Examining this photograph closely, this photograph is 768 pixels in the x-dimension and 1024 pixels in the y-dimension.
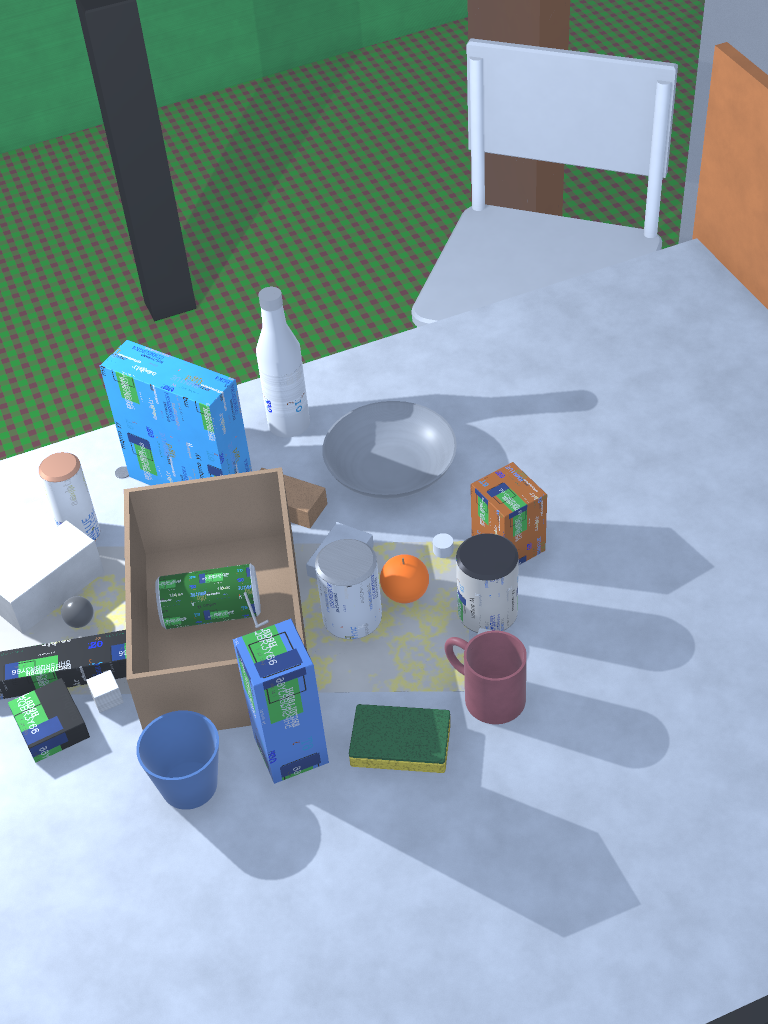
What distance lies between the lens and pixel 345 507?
75.71 inches

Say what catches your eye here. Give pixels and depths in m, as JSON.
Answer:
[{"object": "bowl", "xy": [389, 449], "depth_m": 1.988}]

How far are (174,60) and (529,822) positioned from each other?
10.851 ft

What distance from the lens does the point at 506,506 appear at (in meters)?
1.761

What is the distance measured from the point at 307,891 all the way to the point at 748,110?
1241 millimetres

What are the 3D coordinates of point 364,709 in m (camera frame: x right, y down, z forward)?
(-0.023, 0.229, 1.664)

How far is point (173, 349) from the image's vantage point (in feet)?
11.790

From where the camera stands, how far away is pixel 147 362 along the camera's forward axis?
183.7 centimetres

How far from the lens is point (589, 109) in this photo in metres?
2.880

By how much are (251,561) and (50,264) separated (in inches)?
88.81

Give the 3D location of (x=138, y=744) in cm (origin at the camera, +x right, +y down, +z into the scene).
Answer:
(-27.0, 25.6, 158.2)

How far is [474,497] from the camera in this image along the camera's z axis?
1.800 m

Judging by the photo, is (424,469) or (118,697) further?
(424,469)

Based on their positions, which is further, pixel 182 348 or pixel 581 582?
pixel 182 348

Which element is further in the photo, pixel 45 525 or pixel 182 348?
pixel 182 348

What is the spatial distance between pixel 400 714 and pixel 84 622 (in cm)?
42.4

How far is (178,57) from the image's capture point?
430.6 centimetres

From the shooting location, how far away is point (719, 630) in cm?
174.4
